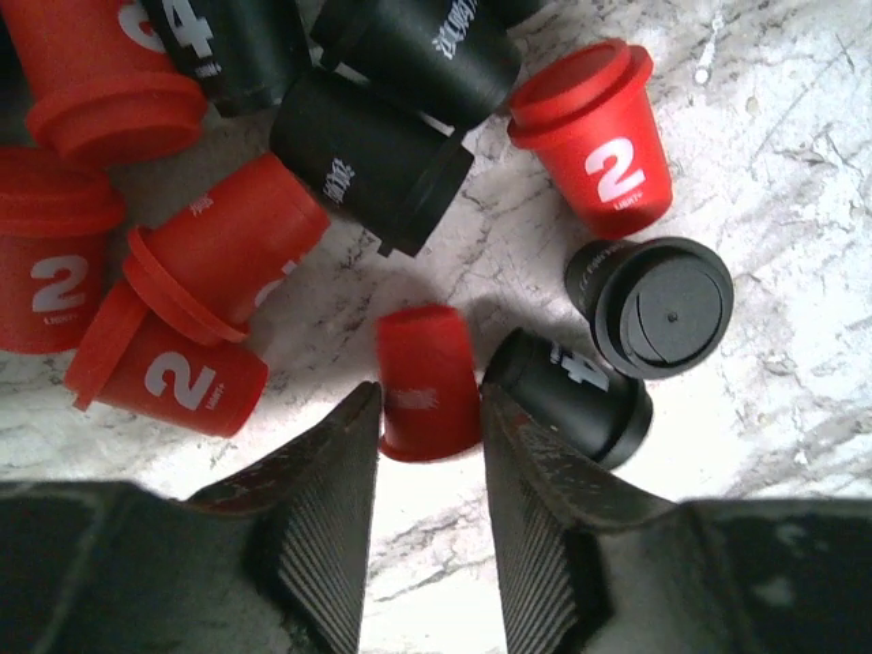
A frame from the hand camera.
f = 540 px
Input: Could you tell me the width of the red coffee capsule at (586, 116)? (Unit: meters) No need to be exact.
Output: 0.03 meters
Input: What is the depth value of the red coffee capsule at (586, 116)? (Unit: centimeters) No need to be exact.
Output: 12 centimeters
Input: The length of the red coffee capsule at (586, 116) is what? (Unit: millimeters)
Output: 46 millimeters
